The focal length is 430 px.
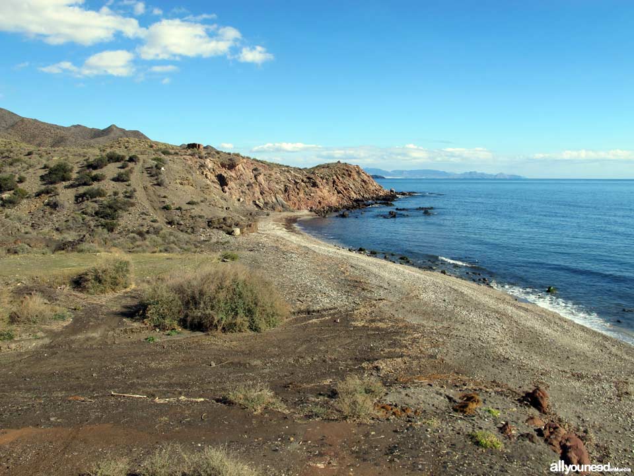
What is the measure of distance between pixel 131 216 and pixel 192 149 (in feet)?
93.6

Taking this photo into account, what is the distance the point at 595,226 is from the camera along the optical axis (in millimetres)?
52844

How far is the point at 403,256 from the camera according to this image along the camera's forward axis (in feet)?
120

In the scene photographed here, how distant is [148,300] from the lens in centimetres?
1466

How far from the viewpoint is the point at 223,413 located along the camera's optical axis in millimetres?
9070

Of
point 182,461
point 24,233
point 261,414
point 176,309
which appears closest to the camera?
point 182,461

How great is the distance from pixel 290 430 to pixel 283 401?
133 cm

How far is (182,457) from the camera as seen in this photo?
7250 mm

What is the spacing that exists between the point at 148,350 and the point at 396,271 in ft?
53.9

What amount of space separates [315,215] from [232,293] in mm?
50971

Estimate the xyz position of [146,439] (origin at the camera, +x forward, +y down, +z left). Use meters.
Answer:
(7.90, 3.71, 3.13)

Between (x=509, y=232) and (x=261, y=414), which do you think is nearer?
(x=261, y=414)

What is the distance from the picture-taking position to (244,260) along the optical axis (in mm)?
23969

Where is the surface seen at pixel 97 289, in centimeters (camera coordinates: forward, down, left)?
(1656, 200, 847)

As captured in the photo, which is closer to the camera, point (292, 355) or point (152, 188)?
point (292, 355)

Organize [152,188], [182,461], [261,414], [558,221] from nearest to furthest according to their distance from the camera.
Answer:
[182,461] → [261,414] → [152,188] → [558,221]

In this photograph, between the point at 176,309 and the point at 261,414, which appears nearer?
the point at 261,414

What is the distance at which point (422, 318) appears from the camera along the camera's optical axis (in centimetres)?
1703

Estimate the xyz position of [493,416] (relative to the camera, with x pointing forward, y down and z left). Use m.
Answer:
(9.56, 3.97, -3.94)

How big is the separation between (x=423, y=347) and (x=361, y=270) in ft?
36.3

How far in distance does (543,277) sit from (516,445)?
937 inches

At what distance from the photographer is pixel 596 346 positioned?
16500 millimetres

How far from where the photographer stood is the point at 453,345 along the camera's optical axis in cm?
1430
